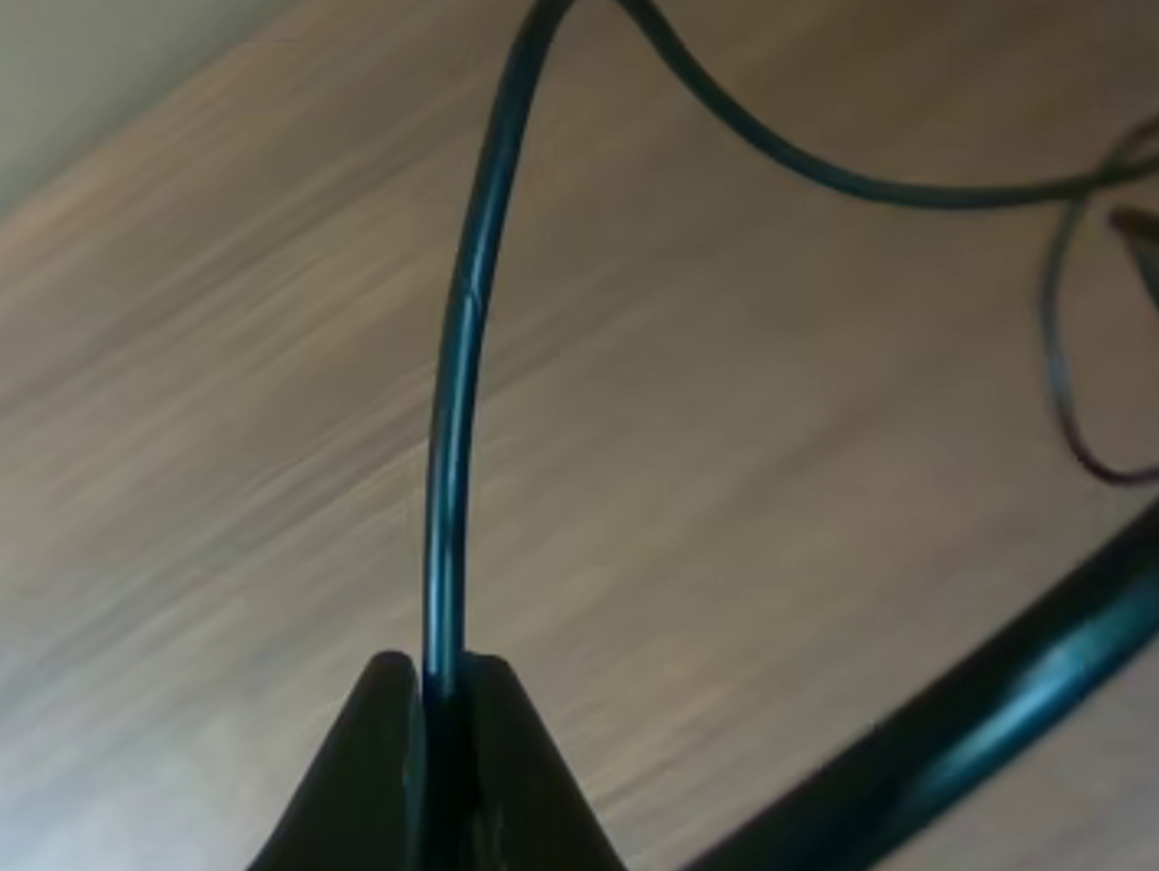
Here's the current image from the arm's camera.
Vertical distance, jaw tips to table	27.0 centimetres
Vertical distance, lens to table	36.5 centimetres
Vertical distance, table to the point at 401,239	0.0 centimetres
